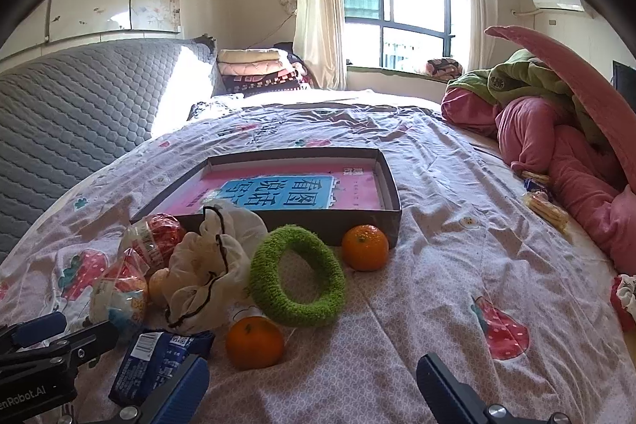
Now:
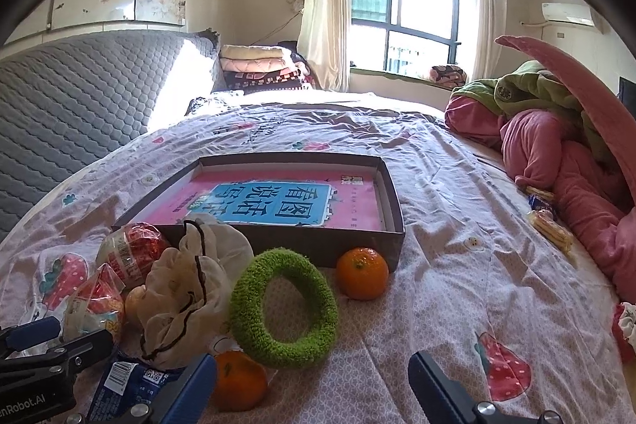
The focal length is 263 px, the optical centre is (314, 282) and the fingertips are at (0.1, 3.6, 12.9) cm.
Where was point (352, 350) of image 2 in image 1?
[359, 313]
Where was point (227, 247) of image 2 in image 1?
[244, 227]
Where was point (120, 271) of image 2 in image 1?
[144, 256]
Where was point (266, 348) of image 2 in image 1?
[283, 306]
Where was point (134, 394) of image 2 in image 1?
[161, 358]
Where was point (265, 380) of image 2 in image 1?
[282, 340]
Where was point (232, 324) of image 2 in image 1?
[252, 288]
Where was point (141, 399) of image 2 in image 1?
[168, 362]
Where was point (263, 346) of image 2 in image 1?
[280, 304]
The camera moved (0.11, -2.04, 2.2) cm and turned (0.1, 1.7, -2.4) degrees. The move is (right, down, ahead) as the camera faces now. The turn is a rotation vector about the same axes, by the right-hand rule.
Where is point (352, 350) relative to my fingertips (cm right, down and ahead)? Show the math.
Match in image 1: (359, 313)
Lens distortion: small
With the camera's turn undone = (359, 313) rotated by (-0.1, -1.7, 2.4) degrees = (350, 315)
Parallax in y = 315 − 350 = -35 px
Pixels from centre = 315 − 282 = 33 px
Depth = (focal length × move down − pixels from centre × move ahead) ÷ parallax = (263 × (-2.04) − 33 × 2.2) ÷ (-35) = (-536.52 − 72.6) ÷ (-35) = -609.12 ÷ (-35) = 17.4 cm
Right of the camera = (x − centre x) × depth ÷ focal length = (352 − 314) × 17.4 ÷ 263 = 2.5 cm
Down from the camera = (y − centre y) × depth ÷ focal length = (350 − 282) × 17.4 ÷ 263 = 4.5 cm
From the fingertips = (right, down, depth) − fingertips = (2.5, 4.5, 17.4) − (0.1, 3.6, 12.9) = (2.4, 0.9, 4.5) cm
Would the fingertips close on that exact spot? no
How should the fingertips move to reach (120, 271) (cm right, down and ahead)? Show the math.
Match in image 1: (144, 256)
Lens distortion: too large to triangulate
Depth by eye ≈ 17.7 cm
Right of the camera ≈ -16.3 cm
Down from the camera ≈ -1.0 cm
From the fingertips = (right, down, depth) − fingertips = (-16.3, -1.0, 17.7) − (0.1, 3.6, 12.9) = (-16.4, -4.6, 4.8) cm
Would the fingertips close on that exact spot? no
